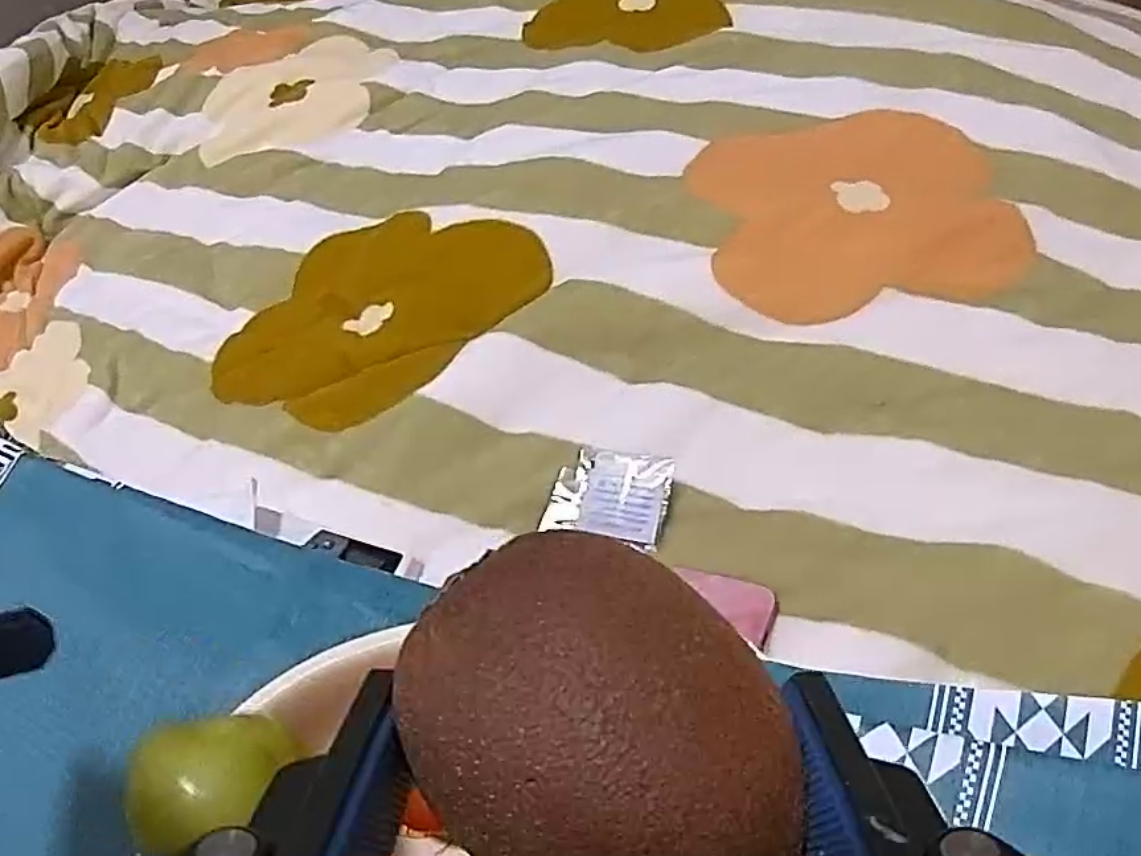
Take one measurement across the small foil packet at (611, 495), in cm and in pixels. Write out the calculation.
Real size ≈ 7.2 cm
Opposite edges: (554, 485), (670, 506)
Size in the image = √((670 - 554)² + (506 - 485)²) = 118 px
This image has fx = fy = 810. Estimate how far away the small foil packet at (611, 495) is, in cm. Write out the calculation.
Distance from the camera = focal length × real size / size in the image = 810 × 7.2 / 118 = 49.4 cm
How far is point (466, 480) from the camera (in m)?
0.511
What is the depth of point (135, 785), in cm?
17.2
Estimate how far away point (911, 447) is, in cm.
47.3
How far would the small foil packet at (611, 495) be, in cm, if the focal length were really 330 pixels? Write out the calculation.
Distance from the camera = focal length × real size / size in the image = 330 × 7.2 / 118 = 20.1 cm
